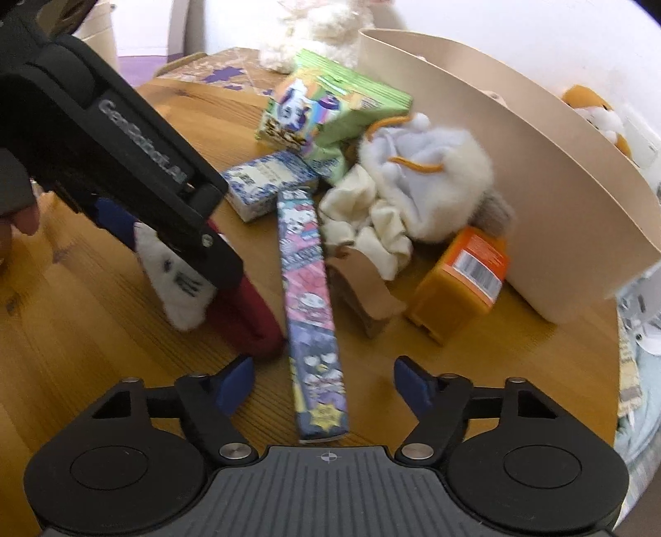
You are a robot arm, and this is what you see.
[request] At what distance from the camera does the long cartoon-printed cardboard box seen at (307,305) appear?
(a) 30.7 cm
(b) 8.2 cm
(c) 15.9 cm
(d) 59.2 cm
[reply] c
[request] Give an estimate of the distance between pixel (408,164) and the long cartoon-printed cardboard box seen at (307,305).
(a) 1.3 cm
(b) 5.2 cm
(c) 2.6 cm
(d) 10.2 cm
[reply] d
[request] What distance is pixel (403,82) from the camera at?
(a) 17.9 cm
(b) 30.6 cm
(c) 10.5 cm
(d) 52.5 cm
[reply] a
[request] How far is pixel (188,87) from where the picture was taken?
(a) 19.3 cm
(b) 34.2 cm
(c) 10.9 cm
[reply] b
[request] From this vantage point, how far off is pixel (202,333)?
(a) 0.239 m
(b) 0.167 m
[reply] b
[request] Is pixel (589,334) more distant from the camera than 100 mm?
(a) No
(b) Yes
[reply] b
